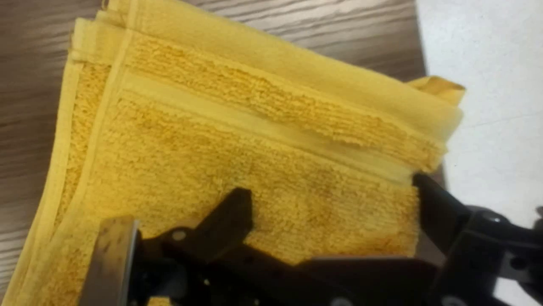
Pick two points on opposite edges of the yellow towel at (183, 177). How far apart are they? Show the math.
Physical size ≈ 17.0 cm
Edge pixels: (54, 143), (416, 238)
Size in pixels = √((416 - 54)² + (238 - 143)²) = 374 px
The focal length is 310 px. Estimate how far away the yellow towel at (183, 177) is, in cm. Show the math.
Depth = focal length × physical size / size in pixels = 310 × 17.0 / 374 = 14.1 cm
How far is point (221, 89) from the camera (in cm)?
13.9
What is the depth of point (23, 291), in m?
0.14
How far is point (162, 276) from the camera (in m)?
0.10
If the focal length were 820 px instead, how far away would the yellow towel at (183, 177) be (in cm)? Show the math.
Depth = focal length × physical size / size in pixels = 820 × 17.0 / 374 = 37.3 cm
